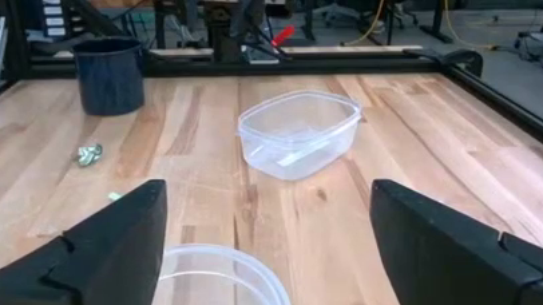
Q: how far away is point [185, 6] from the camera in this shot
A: approximately 52.8 cm
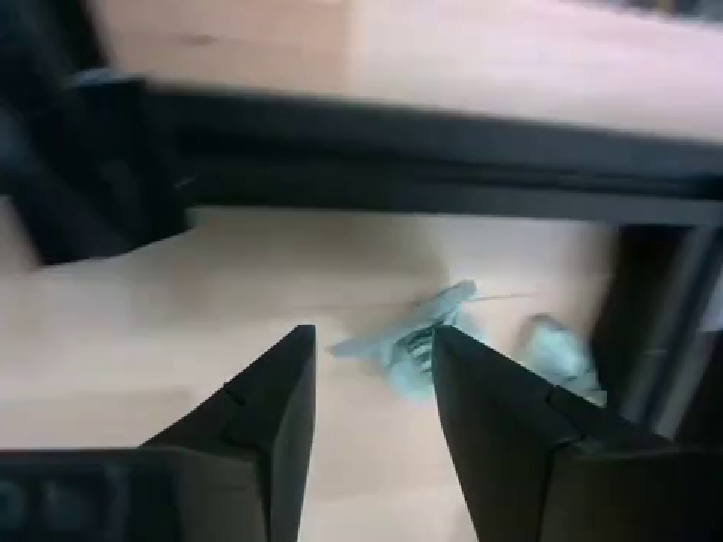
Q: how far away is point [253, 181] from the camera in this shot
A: approximately 9.0 cm
